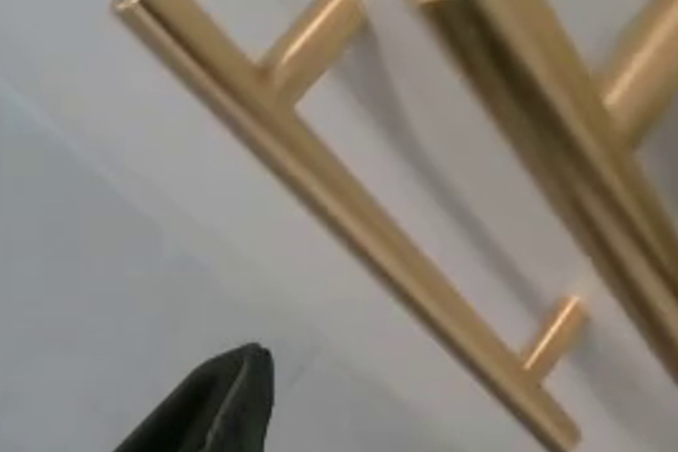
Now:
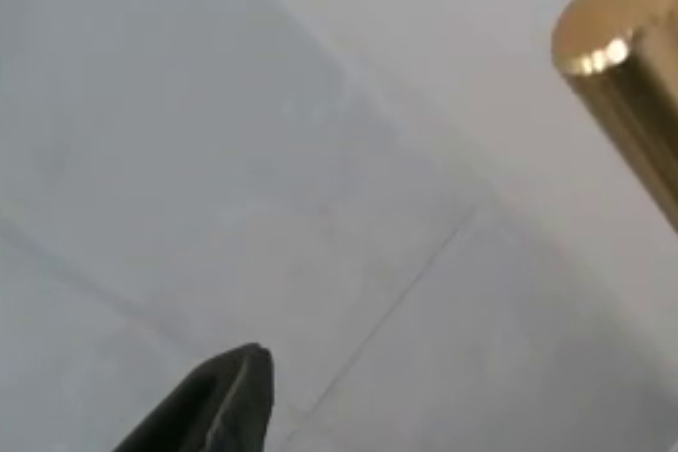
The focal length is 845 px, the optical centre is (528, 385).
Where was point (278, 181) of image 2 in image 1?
[90, 345]
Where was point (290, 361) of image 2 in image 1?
out of view
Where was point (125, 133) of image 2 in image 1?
out of view
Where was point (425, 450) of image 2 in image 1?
out of view
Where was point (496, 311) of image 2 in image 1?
out of view
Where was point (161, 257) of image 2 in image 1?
out of view
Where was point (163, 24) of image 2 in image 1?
out of view
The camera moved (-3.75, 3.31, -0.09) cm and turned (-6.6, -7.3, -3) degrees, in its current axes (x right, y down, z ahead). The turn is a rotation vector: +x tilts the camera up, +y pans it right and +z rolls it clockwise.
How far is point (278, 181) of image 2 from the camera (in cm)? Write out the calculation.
Match in image 1: (90, 345)
Lens distortion: small
Corrected for the turn = (90, 345) rotated by (6.6, 7.3, 3) degrees = (219, 232)
Disparity in x = 219 − 278 = -59 px
Pixels from centre = 219 − 528 = -309 px
Depth = (focal length × move right − pixels from centre × move ahead) ÷ disparity = (845 × (-3.75) − (-309) × (-0.09)) ÷ (-59) = (-3168.75 − 27.81) ÷ (-59) = -3196.56 ÷ (-59) = 54.2 cm
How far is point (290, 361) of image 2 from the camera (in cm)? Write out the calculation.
Match in image 1: out of view, so can't triangulate
Estimated depth ≈ 59.2 cm
